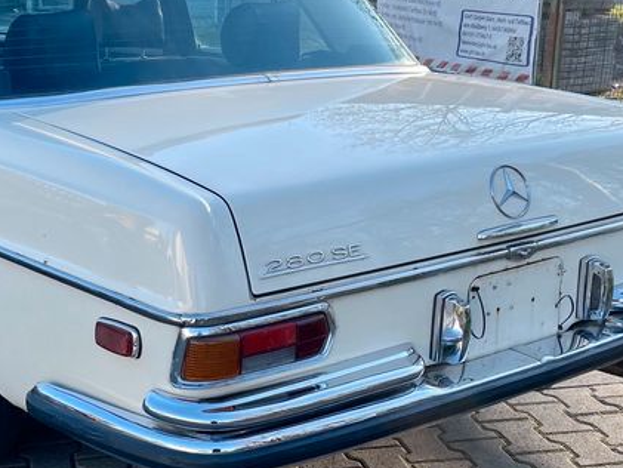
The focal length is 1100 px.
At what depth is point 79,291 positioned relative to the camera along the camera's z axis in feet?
8.57

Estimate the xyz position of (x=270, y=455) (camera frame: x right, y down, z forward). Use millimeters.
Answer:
(-96, 501, 2513)

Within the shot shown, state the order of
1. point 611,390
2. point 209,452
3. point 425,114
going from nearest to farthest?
point 209,452
point 425,114
point 611,390

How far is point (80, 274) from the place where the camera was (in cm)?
261

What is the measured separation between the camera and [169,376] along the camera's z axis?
2479 millimetres

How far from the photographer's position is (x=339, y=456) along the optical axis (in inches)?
145

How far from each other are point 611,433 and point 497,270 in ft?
4.33

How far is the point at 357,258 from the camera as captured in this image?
2.62 m

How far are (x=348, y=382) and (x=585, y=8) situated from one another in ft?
27.1

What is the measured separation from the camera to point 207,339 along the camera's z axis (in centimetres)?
242

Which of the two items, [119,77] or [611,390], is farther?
[611,390]

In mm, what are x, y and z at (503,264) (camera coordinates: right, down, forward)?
(492, 77, 2927)

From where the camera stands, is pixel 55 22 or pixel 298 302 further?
pixel 55 22

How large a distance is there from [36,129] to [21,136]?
0.07 meters

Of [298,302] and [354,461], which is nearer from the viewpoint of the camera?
[298,302]

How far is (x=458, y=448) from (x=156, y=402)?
5.21ft

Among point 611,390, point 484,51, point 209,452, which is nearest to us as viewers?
point 209,452

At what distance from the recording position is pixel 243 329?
8.04 feet

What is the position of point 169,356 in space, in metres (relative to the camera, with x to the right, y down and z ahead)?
(-0.32, 0.27, 2.46)

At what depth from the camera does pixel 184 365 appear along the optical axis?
8.03ft

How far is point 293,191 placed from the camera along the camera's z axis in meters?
2.55

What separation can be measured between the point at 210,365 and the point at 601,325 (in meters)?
1.30

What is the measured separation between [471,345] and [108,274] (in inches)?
38.5
